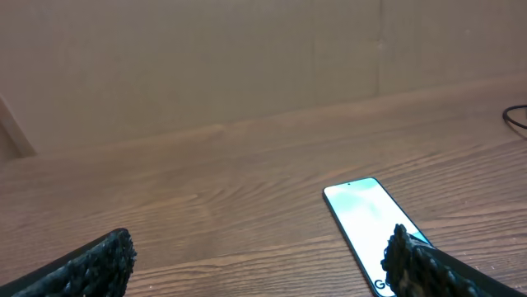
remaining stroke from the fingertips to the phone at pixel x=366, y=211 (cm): 18.0
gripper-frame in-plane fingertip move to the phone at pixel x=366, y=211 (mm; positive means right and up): [+122, -133]
